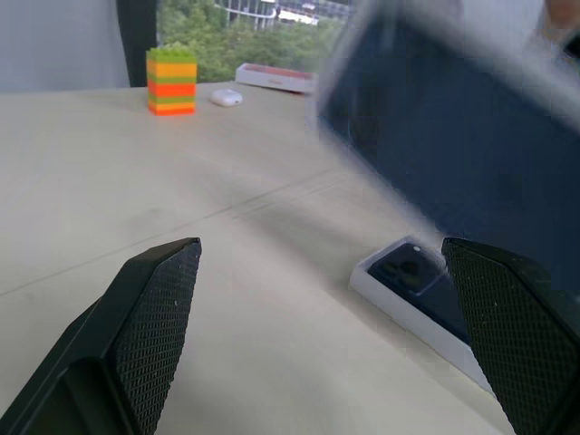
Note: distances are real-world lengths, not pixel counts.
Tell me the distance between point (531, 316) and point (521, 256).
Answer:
Around 1.7 centimetres, point to point.
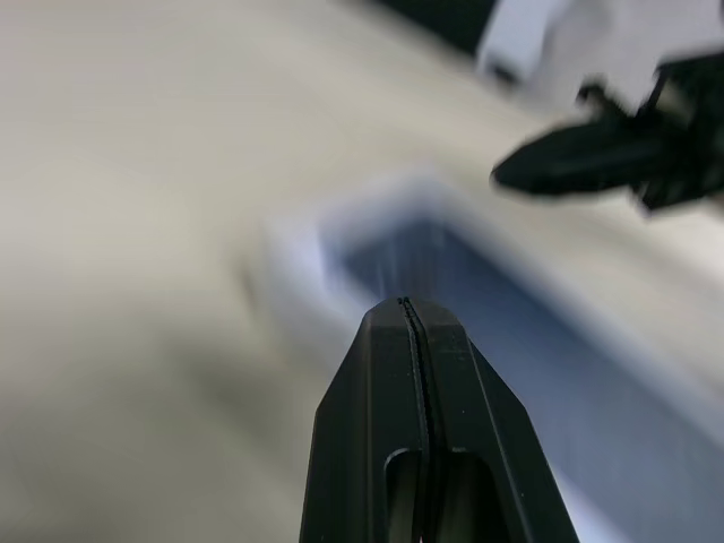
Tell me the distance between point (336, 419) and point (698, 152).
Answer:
Around 19.5 centimetres, point to point.
